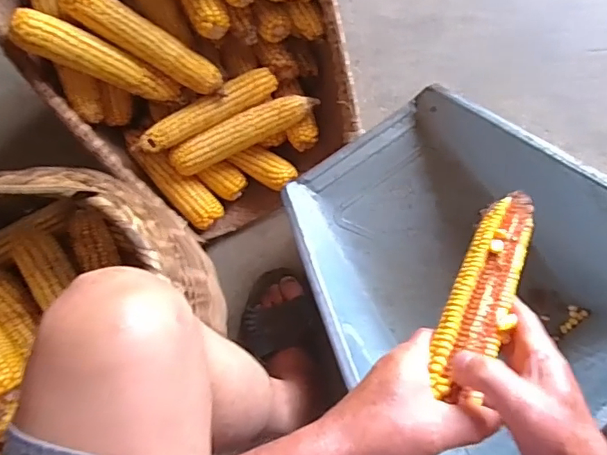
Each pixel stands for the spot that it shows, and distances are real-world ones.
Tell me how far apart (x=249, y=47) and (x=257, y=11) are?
0.06 meters

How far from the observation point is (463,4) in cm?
86.1

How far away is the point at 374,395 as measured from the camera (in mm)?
345

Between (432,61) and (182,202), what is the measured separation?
19.29 inches

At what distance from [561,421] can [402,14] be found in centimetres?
76.7

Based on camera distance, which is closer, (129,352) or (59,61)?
(129,352)

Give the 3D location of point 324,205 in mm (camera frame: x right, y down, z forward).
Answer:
(33, -35, 750)

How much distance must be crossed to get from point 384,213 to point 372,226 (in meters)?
0.03

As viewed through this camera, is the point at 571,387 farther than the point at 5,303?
No

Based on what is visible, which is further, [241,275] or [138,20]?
[241,275]

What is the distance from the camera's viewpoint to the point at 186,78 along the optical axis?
0.71 m

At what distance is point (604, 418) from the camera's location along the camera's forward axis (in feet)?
1.60

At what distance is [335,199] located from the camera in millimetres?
748

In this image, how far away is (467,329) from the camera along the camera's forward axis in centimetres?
37.8

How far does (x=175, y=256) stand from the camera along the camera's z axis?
0.57 meters

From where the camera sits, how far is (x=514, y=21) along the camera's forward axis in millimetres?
829

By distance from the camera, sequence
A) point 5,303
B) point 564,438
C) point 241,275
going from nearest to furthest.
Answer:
1. point 564,438
2. point 5,303
3. point 241,275

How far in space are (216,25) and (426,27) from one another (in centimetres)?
39.7

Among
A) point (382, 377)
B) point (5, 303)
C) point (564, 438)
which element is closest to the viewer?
point (564, 438)

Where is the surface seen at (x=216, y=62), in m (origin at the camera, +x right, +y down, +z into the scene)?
(-0.130, -0.254, 0.766)

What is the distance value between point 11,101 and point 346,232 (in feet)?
2.15

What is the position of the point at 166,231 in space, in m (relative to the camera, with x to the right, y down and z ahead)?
(-0.149, 0.002, 0.581)

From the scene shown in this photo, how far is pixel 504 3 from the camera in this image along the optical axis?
33.11 inches
